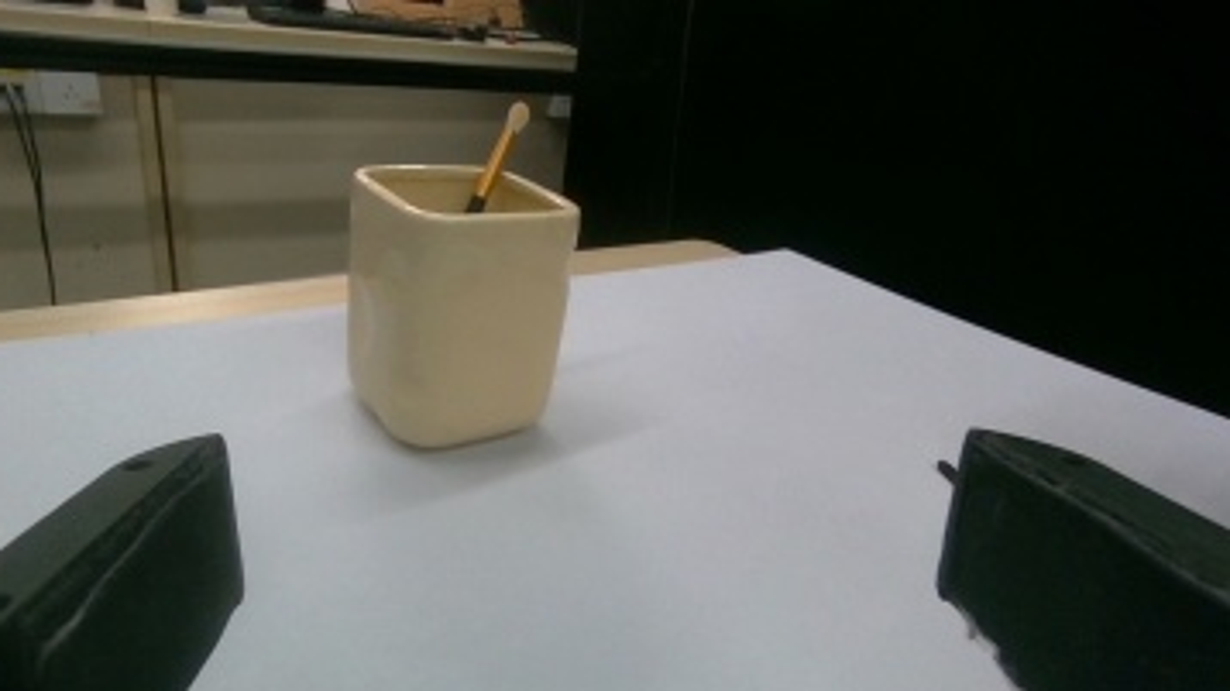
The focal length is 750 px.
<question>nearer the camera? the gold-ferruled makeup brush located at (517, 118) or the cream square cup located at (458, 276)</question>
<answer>cream square cup</answer>
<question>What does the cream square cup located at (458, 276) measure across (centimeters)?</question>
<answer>9.5</answer>
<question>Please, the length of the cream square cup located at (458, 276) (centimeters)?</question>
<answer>13.7</answer>
